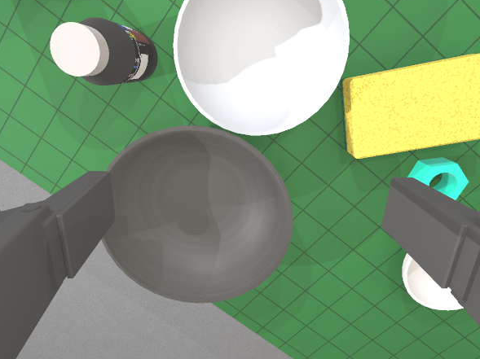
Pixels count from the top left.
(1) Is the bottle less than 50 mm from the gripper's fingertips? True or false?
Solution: false
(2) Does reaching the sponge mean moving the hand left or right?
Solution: right
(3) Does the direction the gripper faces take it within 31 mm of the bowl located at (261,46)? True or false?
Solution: false
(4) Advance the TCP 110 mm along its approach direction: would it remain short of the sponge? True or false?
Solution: true
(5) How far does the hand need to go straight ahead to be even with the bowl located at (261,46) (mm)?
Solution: 170 mm
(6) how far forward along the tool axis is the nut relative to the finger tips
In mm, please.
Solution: 157 mm
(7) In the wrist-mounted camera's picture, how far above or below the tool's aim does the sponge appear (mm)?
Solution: 18 mm up
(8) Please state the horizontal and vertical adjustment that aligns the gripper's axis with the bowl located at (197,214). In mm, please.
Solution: 39 mm to the left, then 101 mm down
